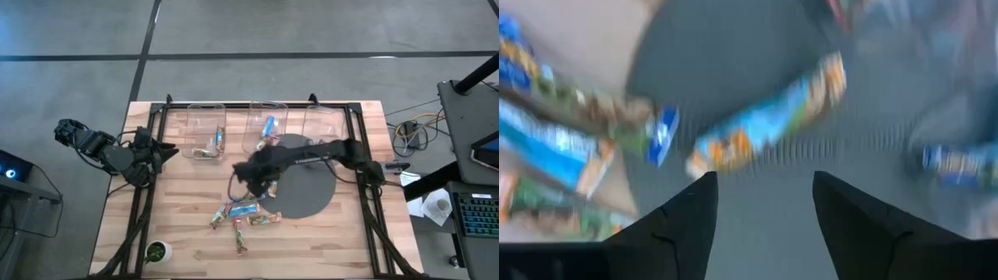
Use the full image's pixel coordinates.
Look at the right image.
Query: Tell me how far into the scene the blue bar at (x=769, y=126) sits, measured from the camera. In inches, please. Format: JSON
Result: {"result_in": 7.8}
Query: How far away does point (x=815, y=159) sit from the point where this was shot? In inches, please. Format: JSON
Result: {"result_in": 9.6}
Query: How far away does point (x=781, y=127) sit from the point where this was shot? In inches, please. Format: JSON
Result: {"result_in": 7.8}
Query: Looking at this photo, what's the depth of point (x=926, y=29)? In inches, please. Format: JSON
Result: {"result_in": 9.0}
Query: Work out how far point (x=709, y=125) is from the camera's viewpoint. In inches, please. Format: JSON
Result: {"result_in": 8.6}
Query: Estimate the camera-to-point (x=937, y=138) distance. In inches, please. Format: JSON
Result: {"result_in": 10.3}
